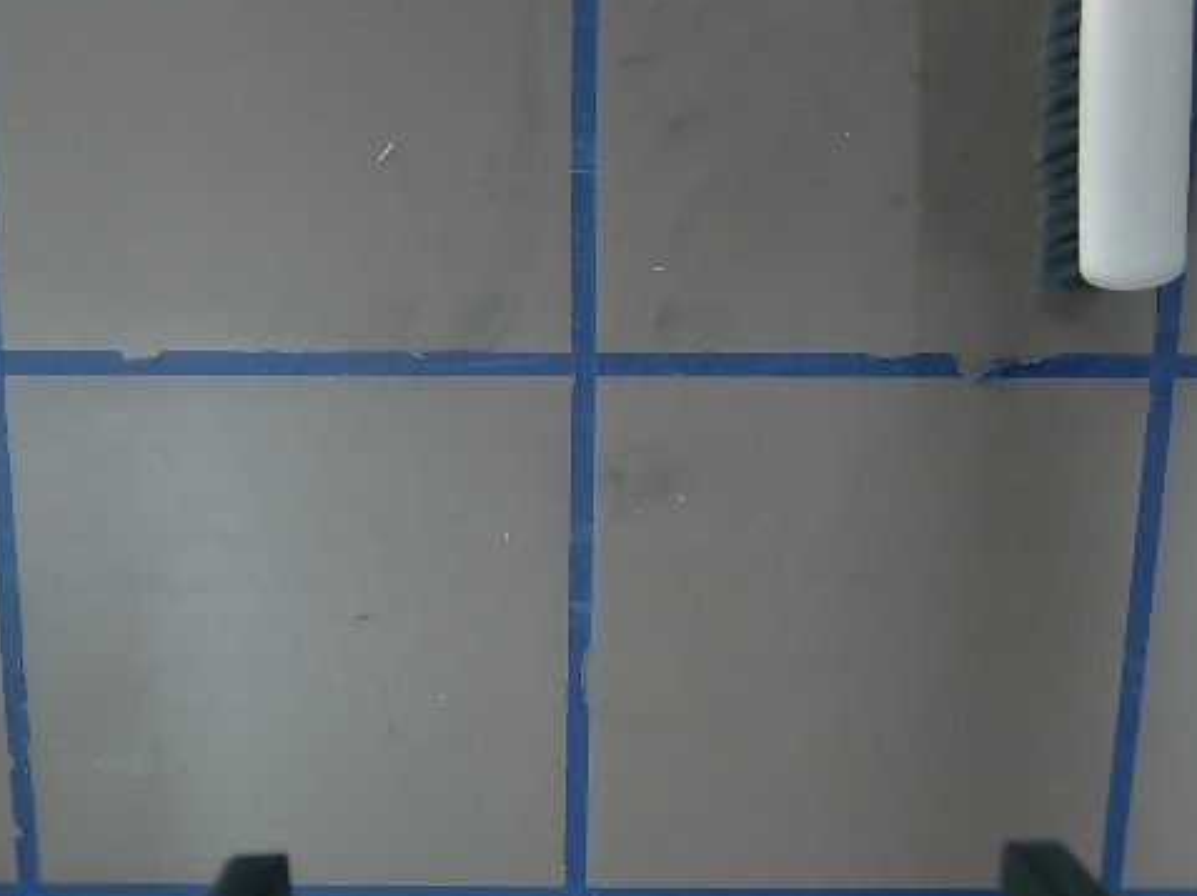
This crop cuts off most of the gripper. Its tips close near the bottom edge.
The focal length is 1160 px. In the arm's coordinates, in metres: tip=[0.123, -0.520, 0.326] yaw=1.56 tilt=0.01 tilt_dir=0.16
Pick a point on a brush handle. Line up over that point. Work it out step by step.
Brush handle: pixel (1135, 76)
Going straight down, the gripper lands at: (588, 507)
Gap right in the image ≈ 0.186 m
Gap up in the image ≈ 0.156 m
Image right, in the arm's axes = (cos(yaw), sin(yaw)) = (cos(1.56), sin(1.56)) = (0.011, 1.000)
Image up, in the arm's axes = (-sin(yaw), cos(yaw)) = (-1.000, 0.011)
Move = gap right * image right + gap up * image up = 0.186 * (0.011, 1.000) + 0.156 * (-1.000, 0.011) = (-0.154, 0.188) m
Target = tip + move = (0.123, -0.520) + (-0.154, 0.188) = (-0.031, -0.332) m
Distance to move = sqrt((-0.154)^2 + 0.188^2) = 0.243 m
Lined up already (within 0.02 m)? 0.243 >= 0.02, so no
